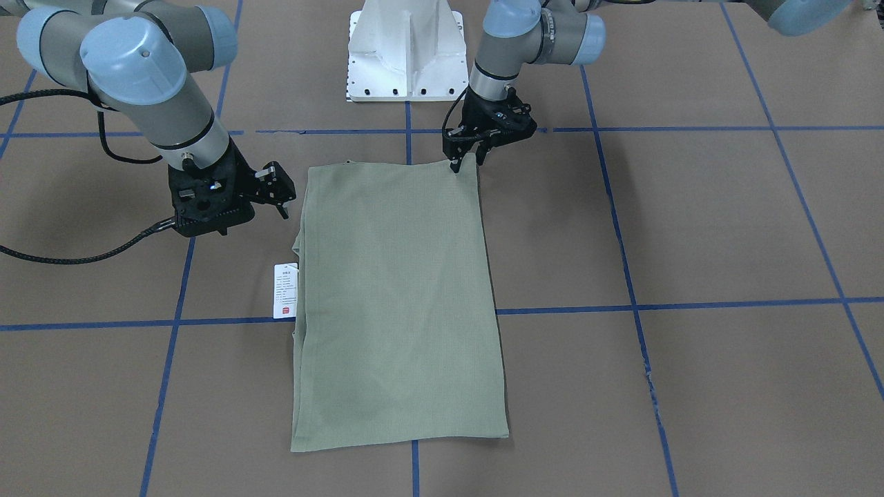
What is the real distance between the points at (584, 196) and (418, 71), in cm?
44.5
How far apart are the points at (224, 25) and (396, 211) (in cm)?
41.6
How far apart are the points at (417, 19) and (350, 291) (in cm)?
54.1
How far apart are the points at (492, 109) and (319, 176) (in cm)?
36.4
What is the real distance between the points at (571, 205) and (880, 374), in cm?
59.8
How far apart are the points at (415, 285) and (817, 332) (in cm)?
72.4
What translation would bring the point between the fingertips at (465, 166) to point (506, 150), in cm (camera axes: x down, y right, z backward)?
-3.9, 8.6, -3.9
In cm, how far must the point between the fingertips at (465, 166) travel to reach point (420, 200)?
11.8
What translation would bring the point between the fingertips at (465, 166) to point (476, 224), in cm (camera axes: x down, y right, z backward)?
12.0, 1.8, 6.3
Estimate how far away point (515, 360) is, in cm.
80.8
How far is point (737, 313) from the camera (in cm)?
86.6
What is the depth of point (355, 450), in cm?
73.6
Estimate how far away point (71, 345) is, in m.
0.78
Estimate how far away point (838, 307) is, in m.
0.88
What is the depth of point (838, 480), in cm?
75.4
